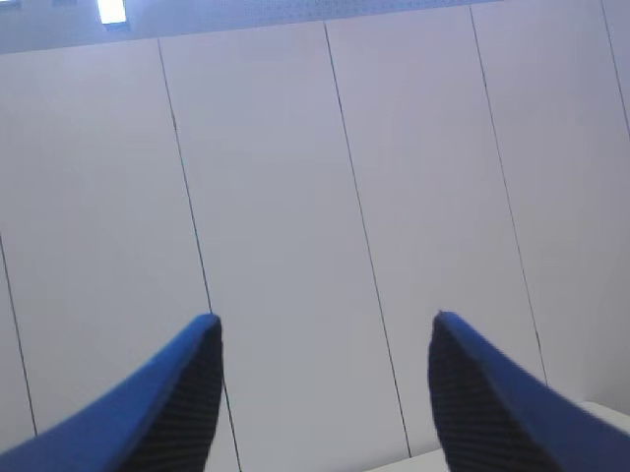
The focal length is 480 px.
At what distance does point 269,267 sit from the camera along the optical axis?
110.1cm

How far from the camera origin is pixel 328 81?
113.9cm

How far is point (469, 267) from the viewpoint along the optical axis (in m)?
1.187

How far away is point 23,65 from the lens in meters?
1.019

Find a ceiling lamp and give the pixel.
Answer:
(110, 11)

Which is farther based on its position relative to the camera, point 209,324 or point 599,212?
point 599,212

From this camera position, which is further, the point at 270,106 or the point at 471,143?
the point at 471,143

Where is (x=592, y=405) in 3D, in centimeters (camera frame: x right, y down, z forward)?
(68.2, 46.0, 120.7)

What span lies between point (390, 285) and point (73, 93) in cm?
81.8

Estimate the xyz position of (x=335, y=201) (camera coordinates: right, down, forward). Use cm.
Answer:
(4.5, -4.3, 113.3)

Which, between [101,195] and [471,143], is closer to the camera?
[101,195]

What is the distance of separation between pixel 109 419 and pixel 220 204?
1030mm

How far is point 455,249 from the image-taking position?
3.879ft

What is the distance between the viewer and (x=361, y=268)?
113.9 cm

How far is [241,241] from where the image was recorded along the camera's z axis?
109.2 cm

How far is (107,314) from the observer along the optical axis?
104.0cm

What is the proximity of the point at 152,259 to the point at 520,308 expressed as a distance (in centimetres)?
88.6

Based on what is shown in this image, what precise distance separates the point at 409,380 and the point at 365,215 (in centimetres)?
40.3
